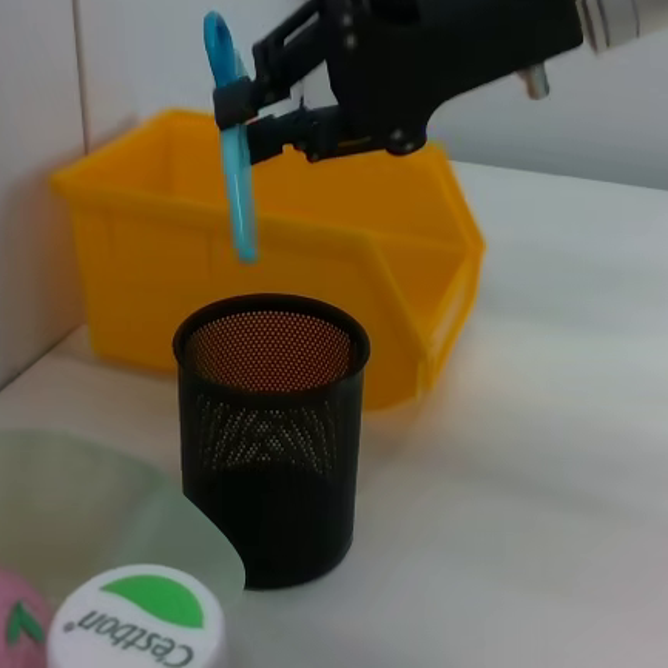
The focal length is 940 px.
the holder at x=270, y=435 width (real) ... 7.5 cm
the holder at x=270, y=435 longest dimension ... 12.9 cm
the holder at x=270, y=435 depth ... 37.0 cm
